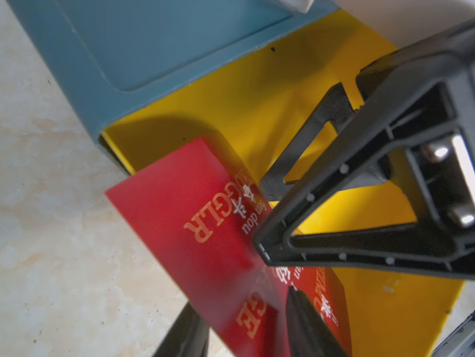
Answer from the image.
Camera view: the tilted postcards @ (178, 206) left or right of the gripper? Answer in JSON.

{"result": "left"}

